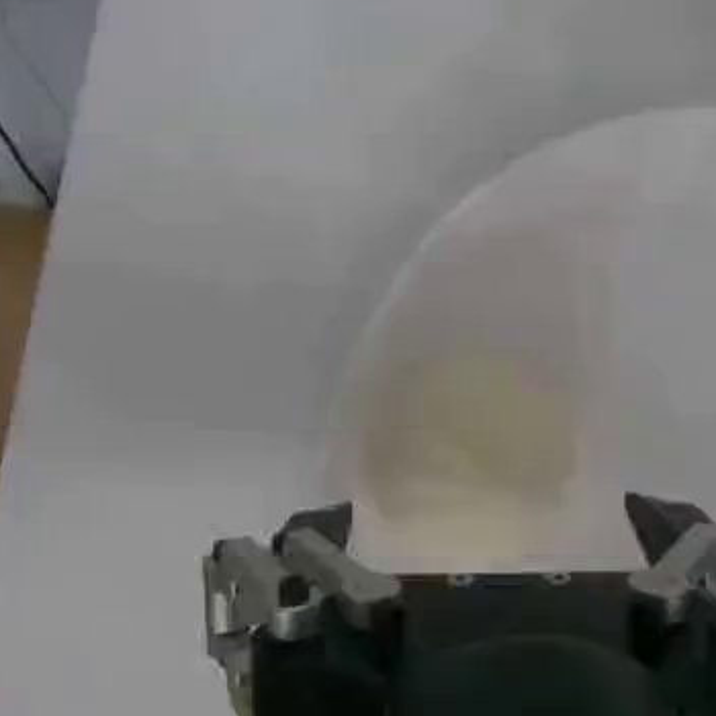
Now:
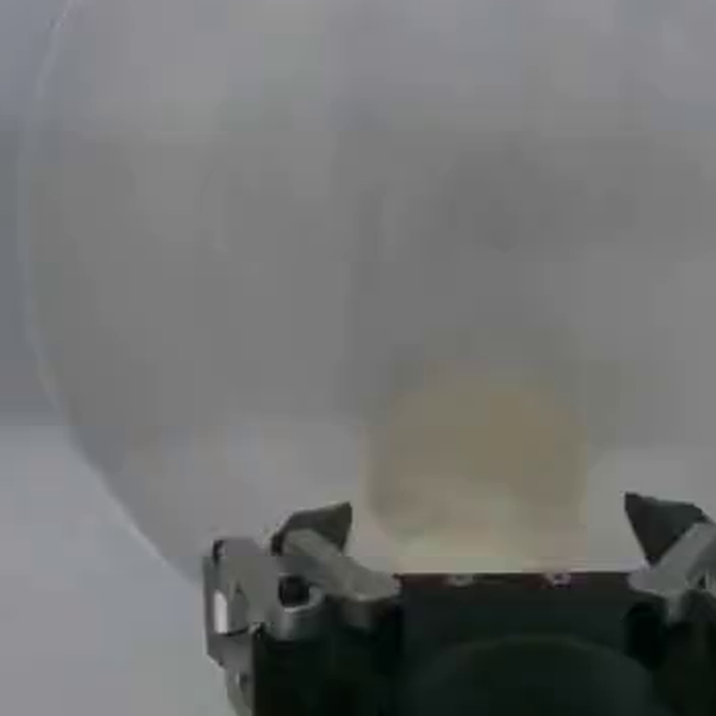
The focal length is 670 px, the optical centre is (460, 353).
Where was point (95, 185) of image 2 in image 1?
[389, 401]
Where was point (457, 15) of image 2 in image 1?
[710, 298]
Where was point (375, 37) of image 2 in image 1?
[637, 307]
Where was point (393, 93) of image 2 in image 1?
[641, 356]
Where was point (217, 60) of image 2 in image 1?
[508, 309]
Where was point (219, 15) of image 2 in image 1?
[519, 274]
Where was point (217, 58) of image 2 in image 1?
[508, 307]
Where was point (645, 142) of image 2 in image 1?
out of view
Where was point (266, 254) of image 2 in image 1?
[504, 477]
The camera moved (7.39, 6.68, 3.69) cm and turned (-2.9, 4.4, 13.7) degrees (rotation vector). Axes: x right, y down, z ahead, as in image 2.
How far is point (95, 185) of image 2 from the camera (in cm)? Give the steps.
Match in image 1: (389, 401)
Lens distortion: small
Corrected for the turn = (389, 401) rotated by (2.9, -4.4, -13.7) degrees = (347, 389)
Shift in x = 347 - 95 = 252 px
Pixels from centre = 347 - 460 = -113 px
Depth = (focal length · move right - pixels from centre · move ahead) / shift = (670 · 7.39 - (-113) · 3.69) / 252 = (4951.3 - (-416.97)) / 252 = 5368.27 / 252 = 21.3 cm
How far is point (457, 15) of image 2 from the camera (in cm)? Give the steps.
Match in image 1: (710, 298)
Lens distortion: small
Corrected for the turn = (710, 298) rotated by (2.9, -4.4, -13.7) degrees = (631, 215)
Shift in y = 215 - 15 = 200 px
Pixels from centre = 215 - 353 = -138 px
Depth = (focal length · move down - pixels from centre · move ahead) / shift = (670 · 6.68 - (-138) · 3.69) / 200 = (4475.6 - (-509.22)) / 200 = 4984.82 / 200 = 24.9 cm
